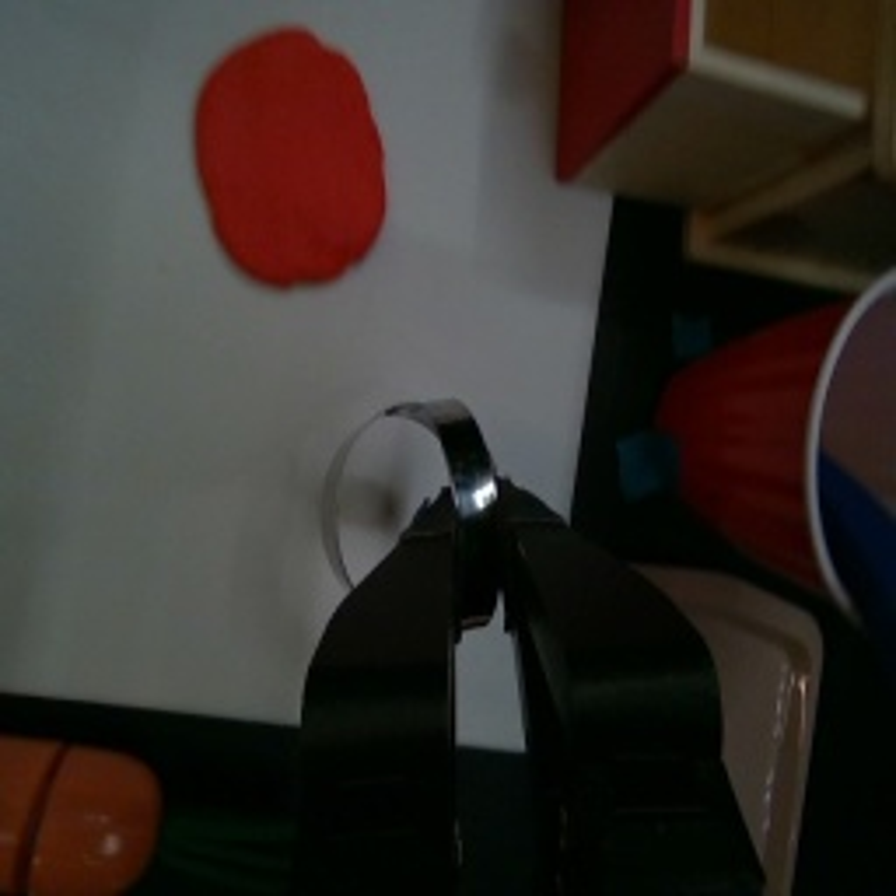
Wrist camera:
1. Starting a slow downward pan at the top of the picture, which would a viewer see before the other: the orange toy or the flat red dough disc?
the flat red dough disc
2. Does nudging the flat red dough disc on its right side, as the camera sees it, move it closer or farther, relative to the orange toy?
closer
3. Would the flat red dough disc be on the right or left hand side of a person looking over the camera's shoulder?
left
4. If a level laser beam moves downward across the image from its top, which of the orange toy or the flat red dough disc does it cross first?
the flat red dough disc
5. If an object sitting exactly at the photo's centre swapped places with the orange toy, which way would that object move, left or right?
left
